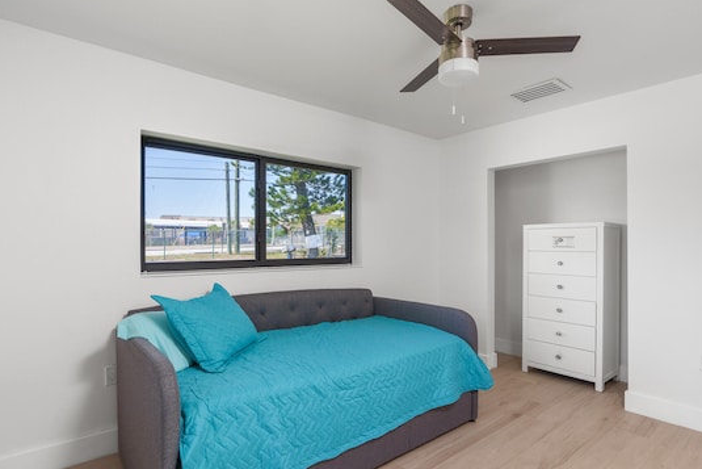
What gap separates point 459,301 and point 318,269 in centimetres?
163

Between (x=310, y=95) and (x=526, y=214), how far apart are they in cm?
266

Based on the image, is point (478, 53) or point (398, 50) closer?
point (478, 53)

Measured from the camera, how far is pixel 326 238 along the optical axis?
3.49 m

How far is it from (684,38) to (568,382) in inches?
105

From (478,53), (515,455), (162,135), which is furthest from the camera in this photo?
(162,135)

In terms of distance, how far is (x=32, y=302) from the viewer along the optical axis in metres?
2.03

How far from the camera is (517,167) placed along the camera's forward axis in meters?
4.01

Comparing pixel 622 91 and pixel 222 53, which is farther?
pixel 622 91

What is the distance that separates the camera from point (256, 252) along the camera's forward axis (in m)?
3.03

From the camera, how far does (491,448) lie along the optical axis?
2232mm

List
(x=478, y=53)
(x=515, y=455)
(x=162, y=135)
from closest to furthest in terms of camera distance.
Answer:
(x=478, y=53) → (x=515, y=455) → (x=162, y=135)

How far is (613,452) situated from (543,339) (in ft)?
4.46

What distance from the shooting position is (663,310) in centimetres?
266

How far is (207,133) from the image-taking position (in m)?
2.66

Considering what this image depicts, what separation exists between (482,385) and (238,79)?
2.67 m

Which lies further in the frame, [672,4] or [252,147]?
[252,147]

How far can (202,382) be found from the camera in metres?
1.71

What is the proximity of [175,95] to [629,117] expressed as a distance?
10.6 ft

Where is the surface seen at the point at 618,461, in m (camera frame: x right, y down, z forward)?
(1.50, 1.27, 2.09)

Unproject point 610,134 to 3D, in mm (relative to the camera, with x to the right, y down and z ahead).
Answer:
(2005, -766, 2955)

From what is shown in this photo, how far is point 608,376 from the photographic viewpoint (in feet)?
10.6

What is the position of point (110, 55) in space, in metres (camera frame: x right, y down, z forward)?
(-1.42, -1.05, 2.30)
